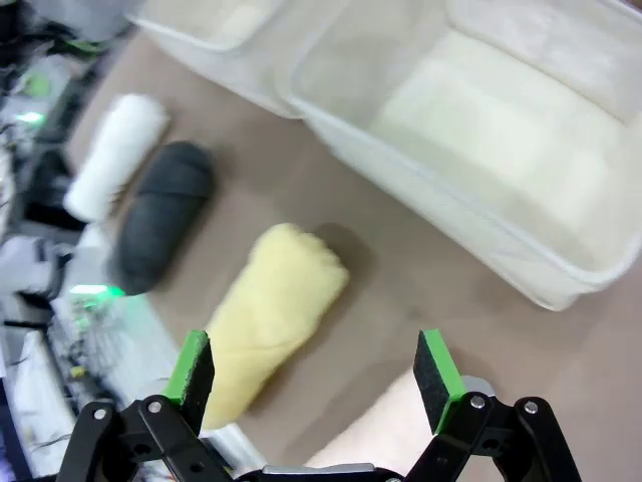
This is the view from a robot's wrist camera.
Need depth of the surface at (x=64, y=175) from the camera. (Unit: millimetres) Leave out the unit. 1699
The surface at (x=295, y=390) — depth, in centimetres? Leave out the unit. 36
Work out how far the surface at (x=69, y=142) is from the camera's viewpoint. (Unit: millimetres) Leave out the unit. 688
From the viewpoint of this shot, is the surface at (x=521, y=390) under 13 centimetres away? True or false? False
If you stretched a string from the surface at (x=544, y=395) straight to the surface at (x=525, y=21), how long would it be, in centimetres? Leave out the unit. 34
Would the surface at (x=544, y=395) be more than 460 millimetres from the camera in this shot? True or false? False
